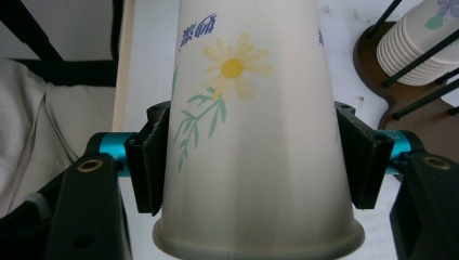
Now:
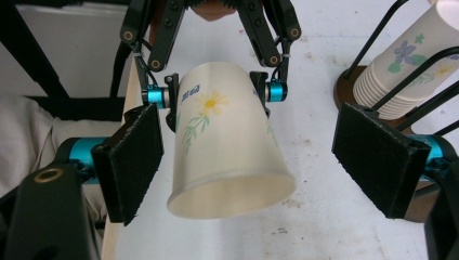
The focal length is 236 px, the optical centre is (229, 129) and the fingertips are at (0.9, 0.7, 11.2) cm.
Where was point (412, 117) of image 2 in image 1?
[452, 84]
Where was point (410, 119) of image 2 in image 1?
[448, 87]
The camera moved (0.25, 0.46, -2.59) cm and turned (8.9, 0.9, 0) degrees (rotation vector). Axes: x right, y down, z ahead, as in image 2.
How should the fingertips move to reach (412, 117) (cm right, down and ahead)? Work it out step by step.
Same point in image 1: (452, 84)
Lens distortion: small
Without the rotation = (452, 84) rotated by (-8.9, -0.9, 0) degrees = (441, 122)
Parallax in x = 441 - 412 = 29 px
Pixels from centre = 441 - 229 = 212 px
Depth = (focal length * move right - pixels from centre * move ahead) / parallax = (236 * 0.25 - 212 * (-2.59)) / 29 = (59 - (-549.08)) / 29 = 608.08 / 29 = 21.0 cm
Right of the camera ≈ 16.5 cm
Down from the camera ≈ -1.1 cm
Offset = (right, down, depth) - fingertips = (16.5, -1.1, 21.0) - (0.9, 0.7, 11.2) = (15.6, -1.8, 9.8) cm
Between the fingers? no
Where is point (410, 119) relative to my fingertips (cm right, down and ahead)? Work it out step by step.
Same point in image 1: (448, 87)
Lens distortion: small
Without the rotation = (448, 87) rotated by (-8.9, -0.9, 0) degrees = (438, 124)
Parallax in x = 438 - 410 = 28 px
Pixels from centre = 438 - 229 = 209 px
Depth = (focal length * move right - pixels from centre * move ahead) / parallax = (236 * 0.25 - 209 * (-2.59)) / 28 = (59 - (-541.31)) / 28 = 600.31 / 28 = 21.4 cm
Right of the camera ≈ 16.6 cm
Down from the camera ≈ -0.9 cm
Offset = (right, down, depth) - fingertips = (16.6, -0.9, 21.4) - (0.9, 0.7, 11.2) = (15.7, -1.6, 10.2) cm
Between the fingers? no
